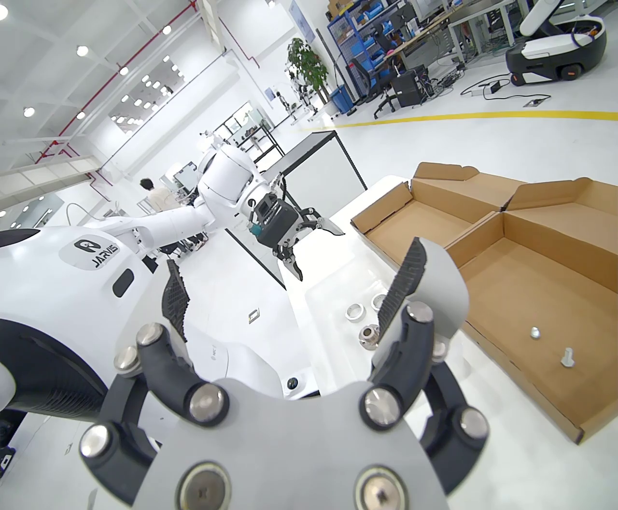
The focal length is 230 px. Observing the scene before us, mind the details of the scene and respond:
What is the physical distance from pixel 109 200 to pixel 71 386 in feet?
23.278

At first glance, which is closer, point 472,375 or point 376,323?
point 472,375

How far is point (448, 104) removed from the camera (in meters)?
2.680

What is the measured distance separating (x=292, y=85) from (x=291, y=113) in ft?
1.927

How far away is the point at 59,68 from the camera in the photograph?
12.108 ft

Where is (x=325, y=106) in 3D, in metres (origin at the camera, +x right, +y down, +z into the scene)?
(0.567, -2.892, 4.704)

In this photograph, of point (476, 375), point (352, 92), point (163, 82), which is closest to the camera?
point (476, 375)

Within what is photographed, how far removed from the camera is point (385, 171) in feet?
8.324

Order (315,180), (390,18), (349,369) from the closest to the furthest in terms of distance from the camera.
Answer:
(349,369) → (315,180) → (390,18)

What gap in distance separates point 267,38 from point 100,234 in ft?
20.771

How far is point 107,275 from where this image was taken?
1.156 ft

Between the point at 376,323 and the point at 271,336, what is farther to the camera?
the point at 271,336

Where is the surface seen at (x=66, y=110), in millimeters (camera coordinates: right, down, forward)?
(-4904, -2925, 4660)

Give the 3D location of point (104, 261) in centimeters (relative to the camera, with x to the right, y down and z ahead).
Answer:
(-30.3, 2.1, 36.2)

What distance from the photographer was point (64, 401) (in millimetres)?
315

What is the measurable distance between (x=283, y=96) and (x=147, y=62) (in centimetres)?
297.4

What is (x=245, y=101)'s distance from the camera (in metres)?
5.496

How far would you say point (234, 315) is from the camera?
7.322 ft

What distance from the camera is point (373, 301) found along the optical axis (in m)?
0.545

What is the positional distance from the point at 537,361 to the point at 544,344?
29 millimetres

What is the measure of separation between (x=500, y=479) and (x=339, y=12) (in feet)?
16.706

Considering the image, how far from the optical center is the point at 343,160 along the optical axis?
3.698 ft

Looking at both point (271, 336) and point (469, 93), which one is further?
point (469, 93)
